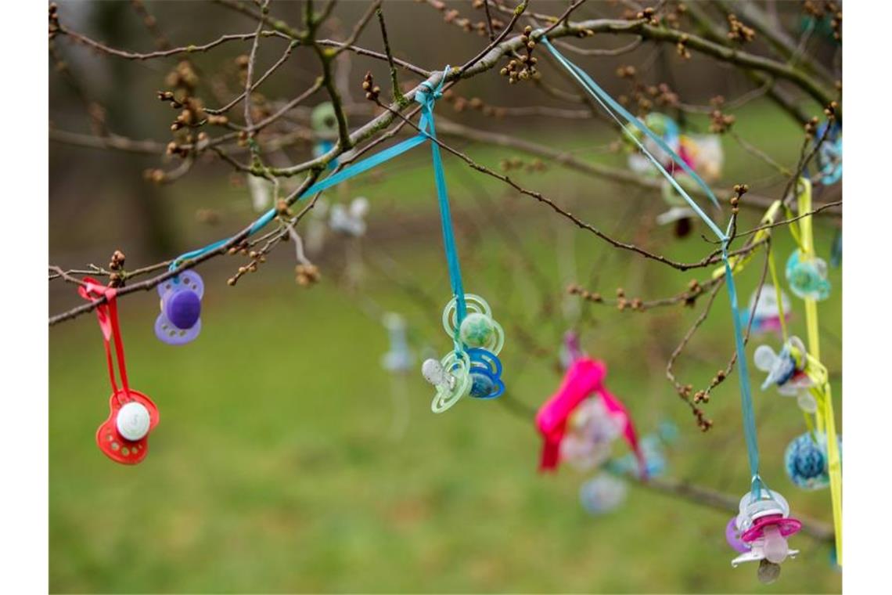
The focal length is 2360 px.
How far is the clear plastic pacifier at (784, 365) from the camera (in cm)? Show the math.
Endpoints: (790, 336), (789, 394)
Actual size ≈ 3.8 cm
Size in the image = √((790 - 789)² + (394 - 336)²) = 58 px
Distance = focal length · actual size / size in the image = 2360 · 3.8 / 58 = 154.6 cm
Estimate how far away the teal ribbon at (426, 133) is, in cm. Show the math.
Endpoints: (158, 288), (456, 244)
Actual size ≈ 18.6 cm
Size in the image = √((456 - 158)² + (288 - 244)²) = 301 px
Distance = focal length · actual size / size in the image = 2360 · 18.6 / 301 = 145.8 cm
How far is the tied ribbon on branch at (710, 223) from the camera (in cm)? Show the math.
Endpoints: (548, 40), (759, 496)
Actual size ≈ 31.1 cm
Size in the image = √((759 - 548)² + (496 - 40)²) = 502 px
Distance = focal length · actual size / size in the image = 2360 · 31.1 / 502 = 146.2 cm
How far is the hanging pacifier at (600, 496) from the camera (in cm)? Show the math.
Endpoints: (578, 493), (627, 493)
Actual size ≈ 5.5 cm
Size in the image = 627 - 578 = 49 px
Distance = focal length · actual size / size in the image = 2360 · 5.5 / 49 = 264.9 cm
